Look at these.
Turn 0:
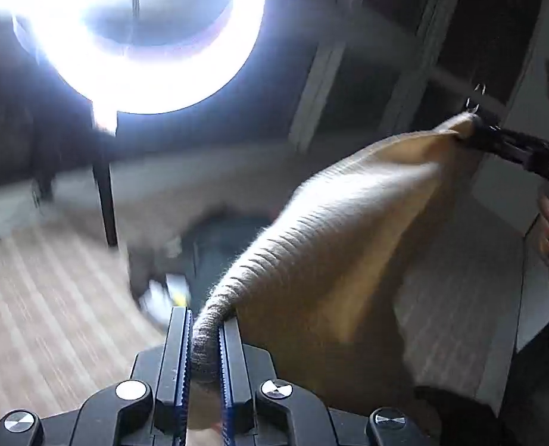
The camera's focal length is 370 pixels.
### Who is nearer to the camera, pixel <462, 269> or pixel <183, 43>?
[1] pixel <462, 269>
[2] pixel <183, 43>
[2] pixel <183, 43>

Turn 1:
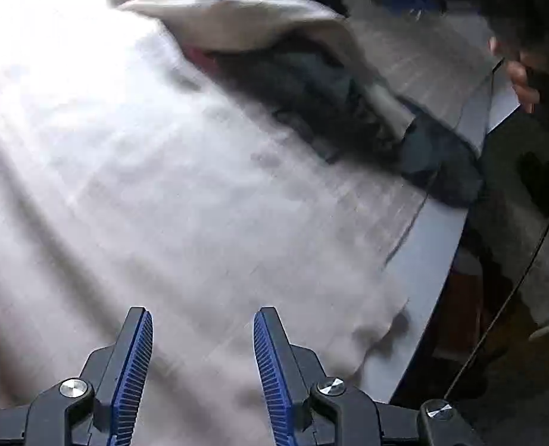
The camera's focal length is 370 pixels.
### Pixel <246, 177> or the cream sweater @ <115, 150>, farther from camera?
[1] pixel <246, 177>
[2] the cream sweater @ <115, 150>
[1] pixel <246, 177>

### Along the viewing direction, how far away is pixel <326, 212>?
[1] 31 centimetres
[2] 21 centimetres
[1] 31 centimetres

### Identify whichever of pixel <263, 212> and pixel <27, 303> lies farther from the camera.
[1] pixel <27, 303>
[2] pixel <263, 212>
[2] pixel <263, 212>

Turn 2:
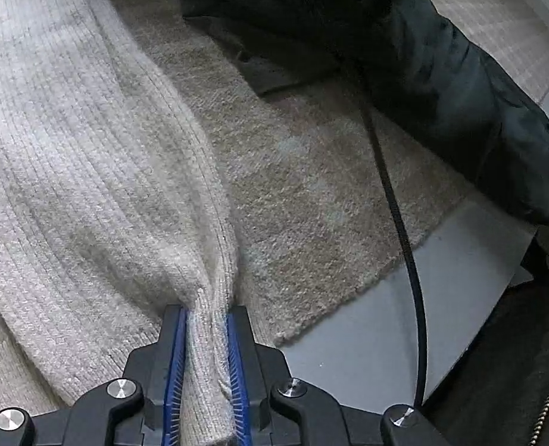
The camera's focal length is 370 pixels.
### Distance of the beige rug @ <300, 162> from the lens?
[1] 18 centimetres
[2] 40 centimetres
[1] 18 centimetres

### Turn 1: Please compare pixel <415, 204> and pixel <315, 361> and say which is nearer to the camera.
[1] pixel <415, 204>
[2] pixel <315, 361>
[2] pixel <315, 361>

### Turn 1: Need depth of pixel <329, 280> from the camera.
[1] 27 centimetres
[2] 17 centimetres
[1] 27 centimetres

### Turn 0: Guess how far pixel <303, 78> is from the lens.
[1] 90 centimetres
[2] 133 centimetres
[1] 90 centimetres

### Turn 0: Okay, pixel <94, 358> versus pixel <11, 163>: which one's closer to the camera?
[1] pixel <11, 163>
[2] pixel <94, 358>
[2] pixel <94, 358>

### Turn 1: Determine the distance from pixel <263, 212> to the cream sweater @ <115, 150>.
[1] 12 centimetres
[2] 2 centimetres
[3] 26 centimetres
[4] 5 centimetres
[1] 12 centimetres

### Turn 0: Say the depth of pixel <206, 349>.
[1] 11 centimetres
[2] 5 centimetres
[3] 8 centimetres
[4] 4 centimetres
[1] 11 centimetres

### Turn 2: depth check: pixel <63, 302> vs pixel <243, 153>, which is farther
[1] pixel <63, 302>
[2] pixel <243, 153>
[2] pixel <243, 153>

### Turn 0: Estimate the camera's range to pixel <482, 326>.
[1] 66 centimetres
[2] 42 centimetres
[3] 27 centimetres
[1] 66 centimetres

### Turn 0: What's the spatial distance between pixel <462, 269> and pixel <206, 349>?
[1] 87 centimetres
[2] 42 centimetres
[1] 87 centimetres

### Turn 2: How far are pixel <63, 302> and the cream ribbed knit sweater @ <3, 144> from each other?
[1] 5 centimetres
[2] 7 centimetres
[2] 7 centimetres

